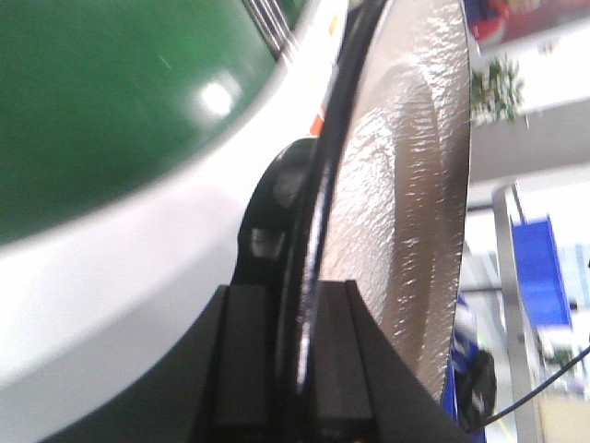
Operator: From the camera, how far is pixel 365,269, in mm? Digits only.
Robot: 201
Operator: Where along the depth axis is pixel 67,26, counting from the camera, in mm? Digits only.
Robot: 354
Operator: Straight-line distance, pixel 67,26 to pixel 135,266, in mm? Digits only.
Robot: 194
